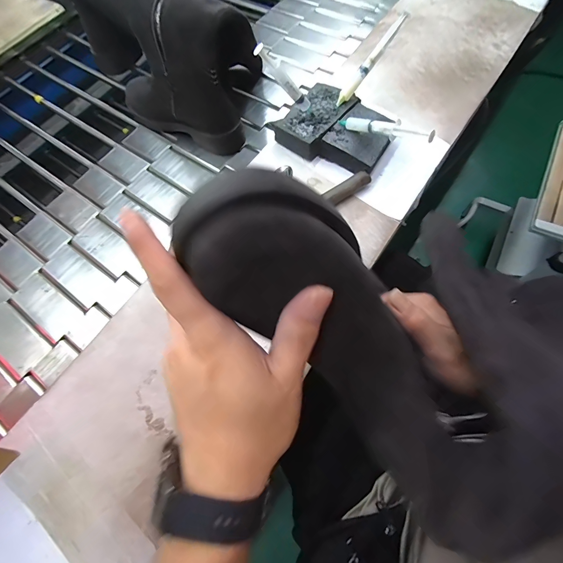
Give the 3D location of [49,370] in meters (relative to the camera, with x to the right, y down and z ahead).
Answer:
(-0.331, 0.127, 0.446)

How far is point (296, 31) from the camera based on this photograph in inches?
28.60

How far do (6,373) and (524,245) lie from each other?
1.25m

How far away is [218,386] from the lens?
16.8 centimetres

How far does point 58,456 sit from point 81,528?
0.08m

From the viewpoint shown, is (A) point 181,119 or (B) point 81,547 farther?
(A) point 181,119

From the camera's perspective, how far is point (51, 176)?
0.59 metres

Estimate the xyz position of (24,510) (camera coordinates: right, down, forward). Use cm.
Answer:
(-27.5, 24.5, 33.4)

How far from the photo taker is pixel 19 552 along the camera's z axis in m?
0.32

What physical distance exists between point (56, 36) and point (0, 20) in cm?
11.4

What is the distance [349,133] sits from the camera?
1.543 feet

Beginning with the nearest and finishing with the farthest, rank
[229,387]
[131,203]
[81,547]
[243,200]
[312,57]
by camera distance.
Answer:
[243,200], [229,387], [81,547], [131,203], [312,57]

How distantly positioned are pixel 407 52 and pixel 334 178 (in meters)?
0.31

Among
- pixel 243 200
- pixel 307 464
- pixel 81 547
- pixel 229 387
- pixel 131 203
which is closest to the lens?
pixel 243 200

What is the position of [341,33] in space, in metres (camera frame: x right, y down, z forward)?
(0.134, -0.553, 0.698)

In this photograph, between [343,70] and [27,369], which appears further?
[343,70]

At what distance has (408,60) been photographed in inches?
22.19

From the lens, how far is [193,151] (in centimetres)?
59.8

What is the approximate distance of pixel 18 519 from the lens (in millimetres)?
330

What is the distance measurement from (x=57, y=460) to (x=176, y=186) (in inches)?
17.26

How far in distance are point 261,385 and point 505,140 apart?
1758mm

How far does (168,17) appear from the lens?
43.5cm
